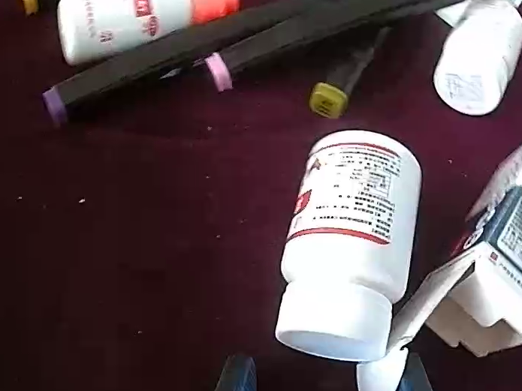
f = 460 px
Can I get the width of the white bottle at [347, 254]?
3.4 centimetres
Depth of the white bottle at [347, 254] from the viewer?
11.7 centimetres
